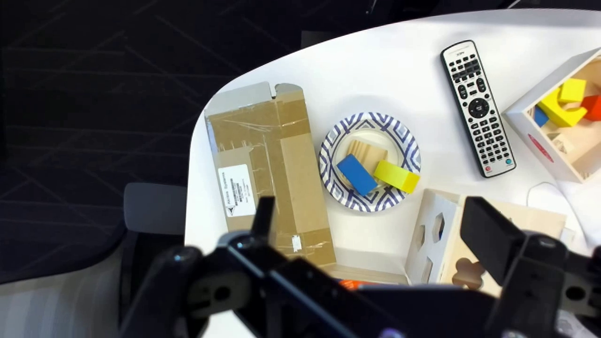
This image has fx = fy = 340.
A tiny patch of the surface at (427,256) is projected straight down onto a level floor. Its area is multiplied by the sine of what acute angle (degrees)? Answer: ~0 degrees.
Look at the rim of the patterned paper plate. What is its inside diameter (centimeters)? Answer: ~13.6 cm.
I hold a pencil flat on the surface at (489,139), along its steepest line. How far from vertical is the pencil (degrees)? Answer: ~90 degrees.
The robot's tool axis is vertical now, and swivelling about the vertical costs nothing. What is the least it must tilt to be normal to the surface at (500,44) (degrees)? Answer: ~0 degrees.
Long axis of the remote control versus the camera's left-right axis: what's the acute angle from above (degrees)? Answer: ~69 degrees.
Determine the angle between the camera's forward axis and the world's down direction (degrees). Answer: ~8 degrees.
